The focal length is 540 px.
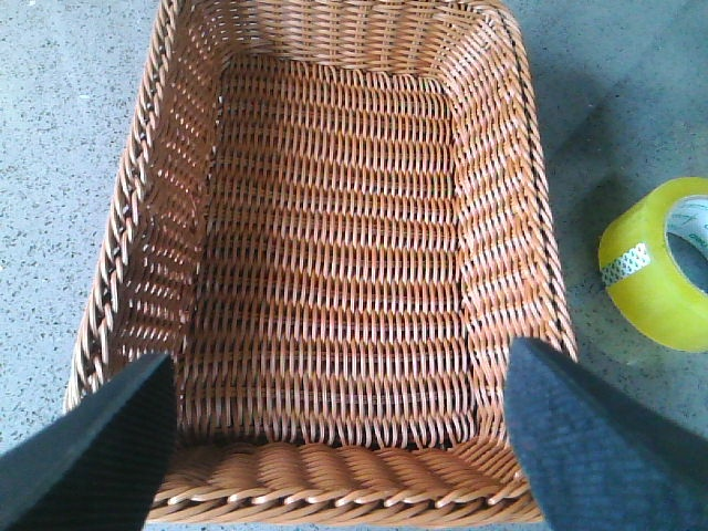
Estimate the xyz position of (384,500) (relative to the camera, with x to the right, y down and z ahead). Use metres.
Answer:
(0.013, 0.114, 0.241)

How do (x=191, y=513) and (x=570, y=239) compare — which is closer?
(x=191, y=513)

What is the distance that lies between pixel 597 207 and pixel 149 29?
1.200ft

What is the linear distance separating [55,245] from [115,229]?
87mm

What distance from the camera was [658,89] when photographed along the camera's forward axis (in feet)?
1.567

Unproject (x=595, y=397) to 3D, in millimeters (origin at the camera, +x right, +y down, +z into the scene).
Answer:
(35, 23, 80)

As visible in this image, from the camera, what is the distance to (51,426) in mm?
75

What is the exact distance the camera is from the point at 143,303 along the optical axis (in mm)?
281

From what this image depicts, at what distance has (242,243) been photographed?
33.9 centimetres

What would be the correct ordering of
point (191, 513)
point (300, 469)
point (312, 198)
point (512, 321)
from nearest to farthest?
1. point (191, 513)
2. point (300, 469)
3. point (512, 321)
4. point (312, 198)

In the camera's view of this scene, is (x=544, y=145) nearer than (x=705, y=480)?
No

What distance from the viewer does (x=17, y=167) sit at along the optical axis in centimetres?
35.2

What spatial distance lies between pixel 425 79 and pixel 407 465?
0.280 metres

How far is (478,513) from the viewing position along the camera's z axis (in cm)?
24.4

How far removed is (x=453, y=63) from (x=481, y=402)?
0.809 feet

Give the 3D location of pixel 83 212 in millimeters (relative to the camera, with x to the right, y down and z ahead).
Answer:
(-171, -18, 345)

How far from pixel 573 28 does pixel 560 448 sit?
49.8 cm

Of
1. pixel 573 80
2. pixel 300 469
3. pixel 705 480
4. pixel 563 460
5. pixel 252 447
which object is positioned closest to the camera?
pixel 705 480

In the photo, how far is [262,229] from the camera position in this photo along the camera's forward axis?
348 millimetres

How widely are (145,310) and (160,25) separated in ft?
0.578

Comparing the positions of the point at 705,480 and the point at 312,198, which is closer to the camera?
the point at 705,480

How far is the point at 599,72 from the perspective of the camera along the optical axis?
0.476 metres

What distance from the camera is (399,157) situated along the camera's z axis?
0.387 metres
